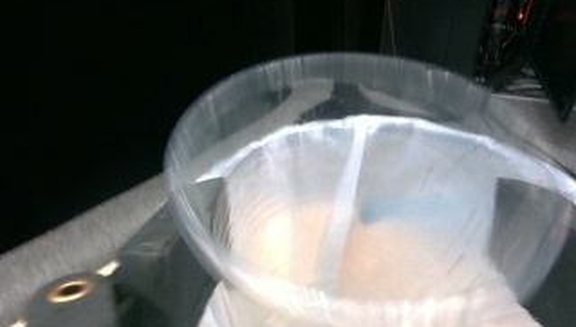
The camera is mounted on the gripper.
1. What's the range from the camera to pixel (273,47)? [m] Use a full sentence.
The depth of pixel (273,47) is 1.561 metres.
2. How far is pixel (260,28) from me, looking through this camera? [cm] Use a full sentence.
Measured from the camera, pixel (260,28) is 147.7 centimetres away.
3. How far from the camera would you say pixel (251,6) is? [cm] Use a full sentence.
Looking through the camera, pixel (251,6) is about 141.3 centimetres away.
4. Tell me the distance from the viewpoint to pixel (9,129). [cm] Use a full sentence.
From where the picture was taken, pixel (9,129) is about 111.3 centimetres away.
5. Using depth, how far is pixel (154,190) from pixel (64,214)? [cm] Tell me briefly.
Straight-line distance, pixel (154,190) to pixel (64,214): 28.5 centimetres.
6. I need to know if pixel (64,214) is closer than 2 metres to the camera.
yes
